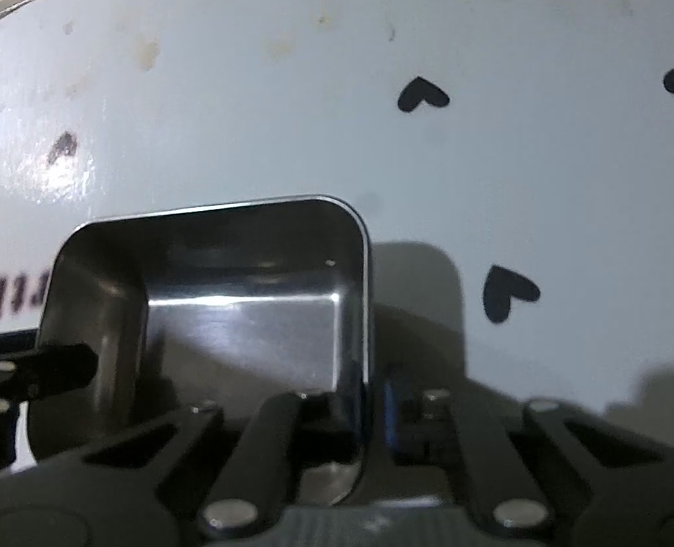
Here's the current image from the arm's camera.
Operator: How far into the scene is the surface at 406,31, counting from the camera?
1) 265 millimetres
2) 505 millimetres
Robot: 1
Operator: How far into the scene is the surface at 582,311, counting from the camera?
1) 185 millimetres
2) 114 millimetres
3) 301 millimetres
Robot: 1
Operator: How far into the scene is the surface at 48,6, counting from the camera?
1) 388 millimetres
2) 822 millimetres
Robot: 1
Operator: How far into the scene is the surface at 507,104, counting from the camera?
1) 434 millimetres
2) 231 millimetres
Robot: 2
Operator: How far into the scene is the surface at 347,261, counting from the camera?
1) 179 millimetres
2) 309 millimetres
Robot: 1
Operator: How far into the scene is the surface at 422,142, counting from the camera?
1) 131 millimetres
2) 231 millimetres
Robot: 2
